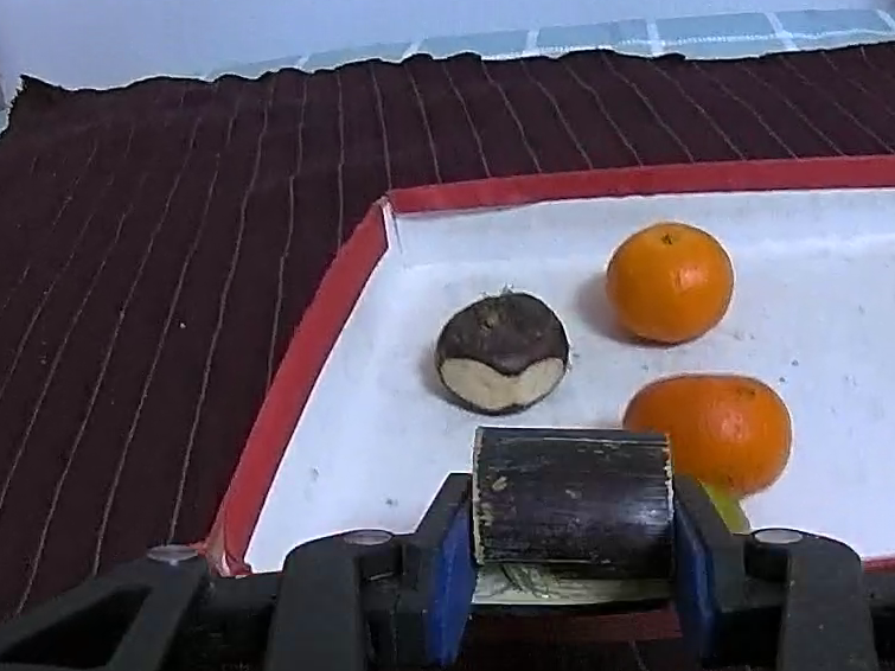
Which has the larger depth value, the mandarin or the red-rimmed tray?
red-rimmed tray
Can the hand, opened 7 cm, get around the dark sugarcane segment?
Yes.
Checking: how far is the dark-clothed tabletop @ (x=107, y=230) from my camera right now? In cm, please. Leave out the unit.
42.2
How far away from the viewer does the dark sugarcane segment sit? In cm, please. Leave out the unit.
13.1
